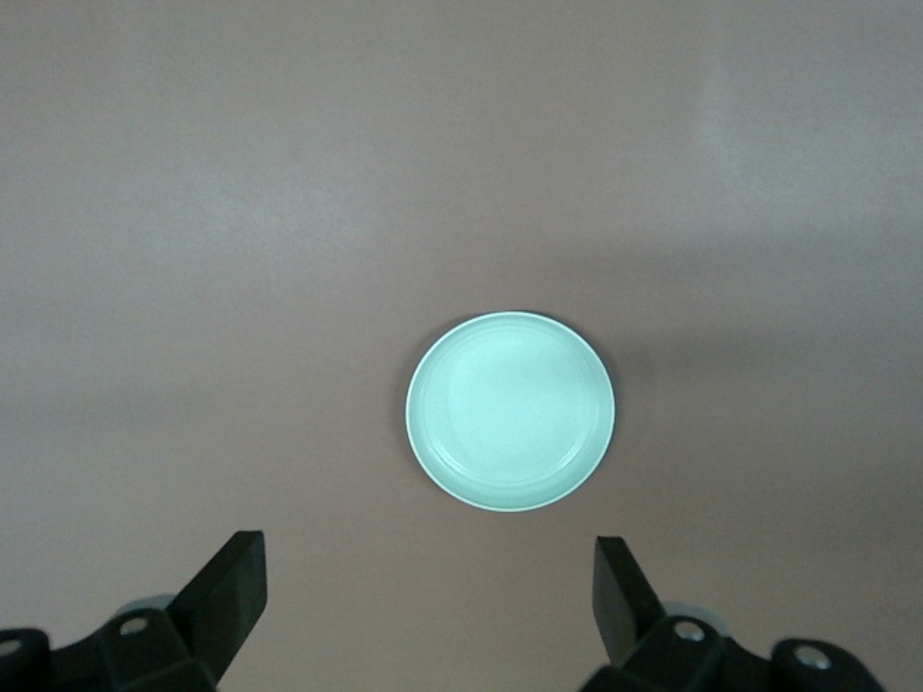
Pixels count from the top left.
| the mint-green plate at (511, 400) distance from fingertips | 397 millimetres |
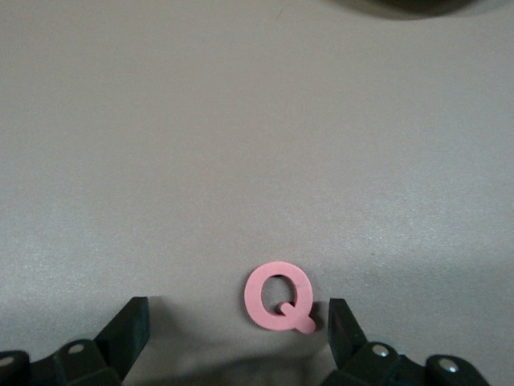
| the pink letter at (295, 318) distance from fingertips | 33 millimetres |
